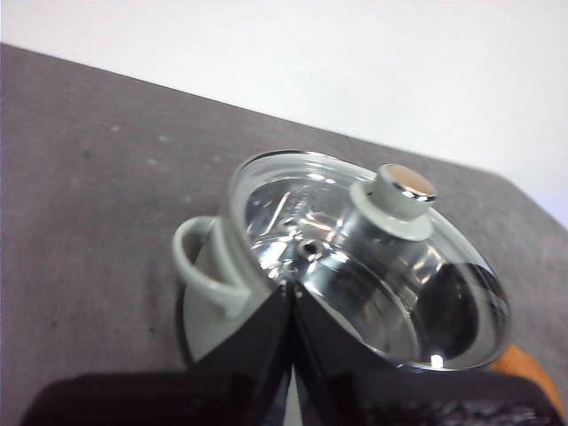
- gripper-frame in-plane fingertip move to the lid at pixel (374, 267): right by 9 cm / down by 13 cm
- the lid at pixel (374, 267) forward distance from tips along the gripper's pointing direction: 26 cm
